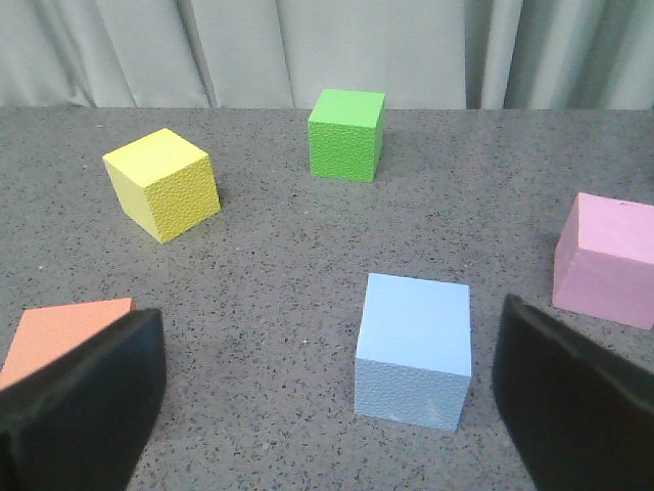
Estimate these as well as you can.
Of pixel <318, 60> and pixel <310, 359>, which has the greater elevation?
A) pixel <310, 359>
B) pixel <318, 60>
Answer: B) pixel <318, 60>
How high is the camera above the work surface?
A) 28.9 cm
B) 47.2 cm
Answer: A) 28.9 cm
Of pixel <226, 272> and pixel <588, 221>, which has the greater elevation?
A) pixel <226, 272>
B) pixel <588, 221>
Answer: B) pixel <588, 221>
